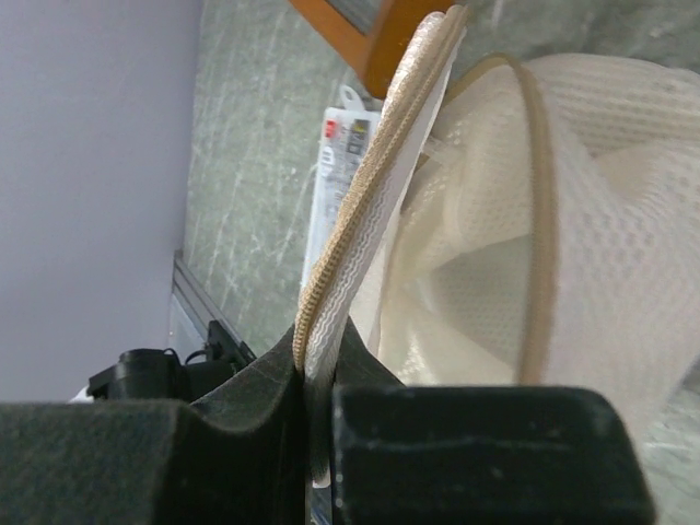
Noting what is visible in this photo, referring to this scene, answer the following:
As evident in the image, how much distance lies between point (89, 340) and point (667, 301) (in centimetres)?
76.6

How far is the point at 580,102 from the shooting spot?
6.98 inches

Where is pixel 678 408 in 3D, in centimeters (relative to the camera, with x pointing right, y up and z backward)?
(13.0, -5.8, -18.7)

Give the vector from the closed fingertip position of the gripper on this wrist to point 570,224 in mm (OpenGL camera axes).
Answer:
(81, 31, -10)

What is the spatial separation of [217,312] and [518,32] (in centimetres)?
49.0

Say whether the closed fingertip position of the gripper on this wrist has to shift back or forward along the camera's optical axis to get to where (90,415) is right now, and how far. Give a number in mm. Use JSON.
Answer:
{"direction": "back", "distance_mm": 116}

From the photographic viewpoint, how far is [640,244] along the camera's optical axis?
15.8 centimetres

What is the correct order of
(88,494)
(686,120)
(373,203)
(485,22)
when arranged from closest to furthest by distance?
1. (88,494)
2. (373,203)
3. (686,120)
4. (485,22)

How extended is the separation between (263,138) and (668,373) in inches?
16.07

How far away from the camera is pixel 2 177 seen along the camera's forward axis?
1.918 feet

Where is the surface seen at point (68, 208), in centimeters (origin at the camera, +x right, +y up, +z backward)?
(-38.4, 7.4, -63.9)

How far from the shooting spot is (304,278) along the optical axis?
415 millimetres

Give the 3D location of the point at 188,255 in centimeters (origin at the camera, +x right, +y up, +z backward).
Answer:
(-24.2, 1.1, -70.9)

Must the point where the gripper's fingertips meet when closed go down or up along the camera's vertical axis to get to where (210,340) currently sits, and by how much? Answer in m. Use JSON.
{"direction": "down", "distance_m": 0.084}

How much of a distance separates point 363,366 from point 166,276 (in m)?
0.722

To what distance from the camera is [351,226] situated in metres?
0.088

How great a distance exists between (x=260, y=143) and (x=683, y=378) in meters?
0.411

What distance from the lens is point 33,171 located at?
600mm

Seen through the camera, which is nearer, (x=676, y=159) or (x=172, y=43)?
(x=676, y=159)

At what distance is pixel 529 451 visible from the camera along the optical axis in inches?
1.23

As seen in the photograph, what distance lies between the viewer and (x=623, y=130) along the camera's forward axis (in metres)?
0.172

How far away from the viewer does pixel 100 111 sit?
0.615m

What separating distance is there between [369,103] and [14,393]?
0.693 meters

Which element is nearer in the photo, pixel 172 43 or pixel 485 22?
pixel 485 22

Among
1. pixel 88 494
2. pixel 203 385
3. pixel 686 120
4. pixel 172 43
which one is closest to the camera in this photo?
pixel 88 494

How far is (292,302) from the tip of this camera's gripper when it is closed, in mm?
299

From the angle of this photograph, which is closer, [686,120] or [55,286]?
[686,120]
